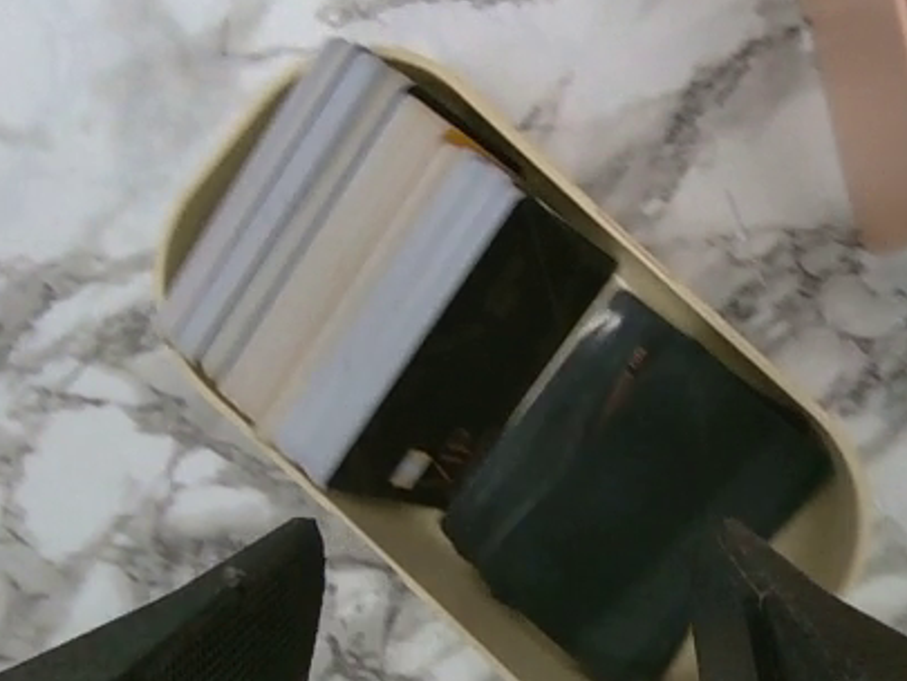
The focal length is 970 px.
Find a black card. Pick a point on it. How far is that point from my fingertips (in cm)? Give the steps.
Where the fingertips would meet: at (506, 541), depth ~ 14.9 cm
Black card: at (540, 274), depth ~ 24.1 cm
Ahead = object depth - fingertip depth = 24.1 - 14.9 = 9.2 cm
Right of the fingertips ~ 0.4 cm
Down from the fingertips ~ -5.5 cm
Total distance = sqrt(ahead**2 + right**2 + down**2) = sqrt(9.2**2 + 0.4**2 + (-5.5)**2) = 10.7 cm
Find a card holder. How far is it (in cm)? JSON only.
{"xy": [825, 536], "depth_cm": 25.3}
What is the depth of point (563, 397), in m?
0.258
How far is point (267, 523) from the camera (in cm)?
29.3
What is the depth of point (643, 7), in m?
0.265
